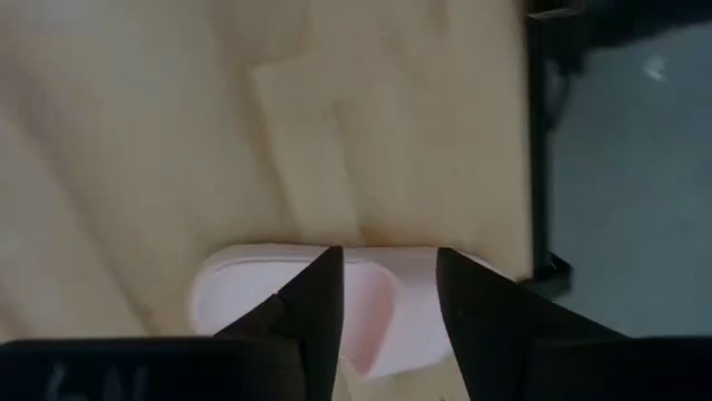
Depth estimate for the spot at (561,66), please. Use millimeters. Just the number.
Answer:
244
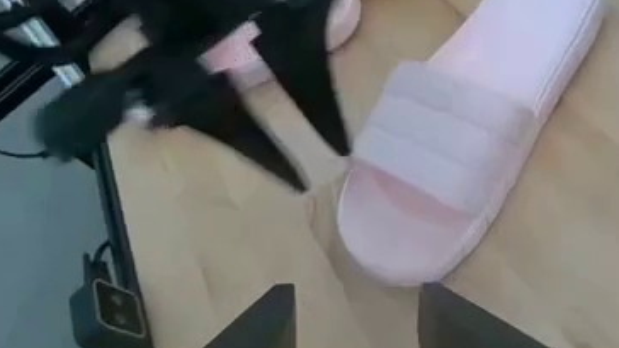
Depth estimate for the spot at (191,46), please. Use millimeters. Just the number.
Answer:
229
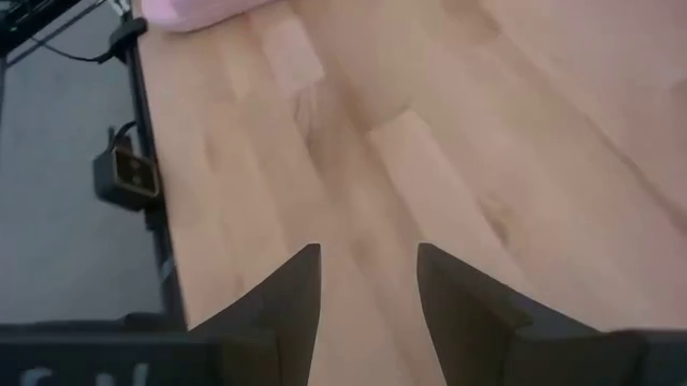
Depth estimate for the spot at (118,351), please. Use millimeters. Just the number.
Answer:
35
